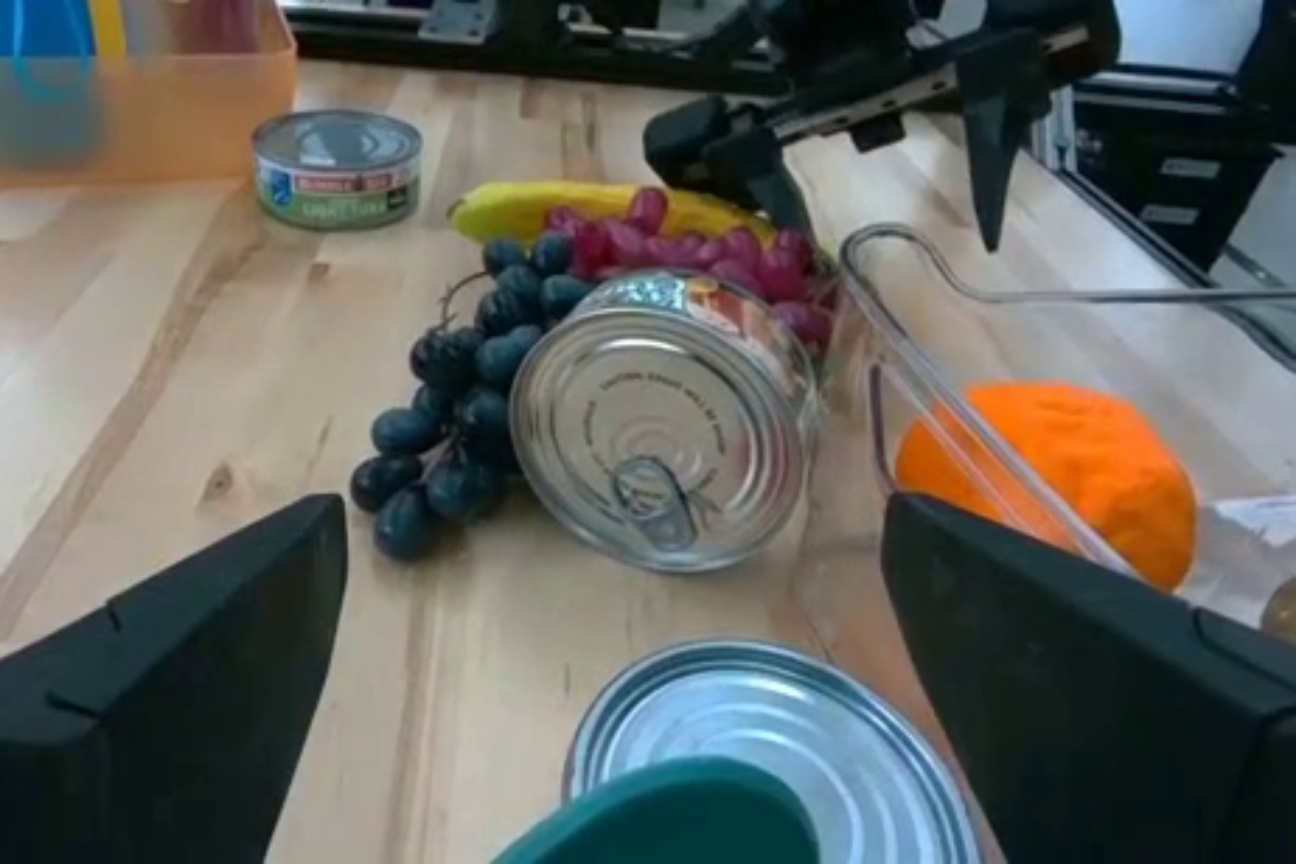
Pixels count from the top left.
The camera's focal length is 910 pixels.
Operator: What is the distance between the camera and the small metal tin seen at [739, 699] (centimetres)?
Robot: 20.2 centimetres
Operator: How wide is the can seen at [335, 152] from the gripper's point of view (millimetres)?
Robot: 79 millimetres
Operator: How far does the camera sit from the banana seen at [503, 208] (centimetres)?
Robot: 43.4 centimetres
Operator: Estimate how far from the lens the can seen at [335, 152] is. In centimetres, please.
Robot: 45.1 centimetres
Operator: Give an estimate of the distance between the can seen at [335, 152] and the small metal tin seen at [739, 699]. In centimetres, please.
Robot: 34.1 centimetres
